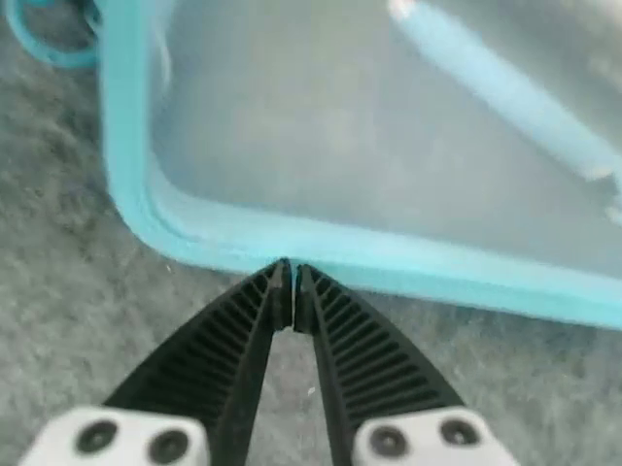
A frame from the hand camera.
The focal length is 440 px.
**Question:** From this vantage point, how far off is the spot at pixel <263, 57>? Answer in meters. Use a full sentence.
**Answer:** From where the picture was taken, the spot at pixel <263, 57> is about 0.150m away.

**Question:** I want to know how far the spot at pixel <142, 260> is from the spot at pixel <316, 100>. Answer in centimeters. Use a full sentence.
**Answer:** The Euclidean distance from the spot at pixel <142, 260> to the spot at pixel <316, 100> measures 8.3cm.

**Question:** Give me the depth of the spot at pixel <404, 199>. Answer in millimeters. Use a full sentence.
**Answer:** From where the picture was taken, the spot at pixel <404, 199> is about 162mm away.

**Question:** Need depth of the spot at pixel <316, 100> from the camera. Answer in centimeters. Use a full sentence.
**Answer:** The z-distance from the camera to the spot at pixel <316, 100> is 15.4cm.

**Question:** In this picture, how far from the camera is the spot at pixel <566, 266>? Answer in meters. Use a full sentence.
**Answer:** The spot at pixel <566, 266> has a depth from the camera of 0.169m.

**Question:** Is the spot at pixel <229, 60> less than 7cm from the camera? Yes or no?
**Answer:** No.

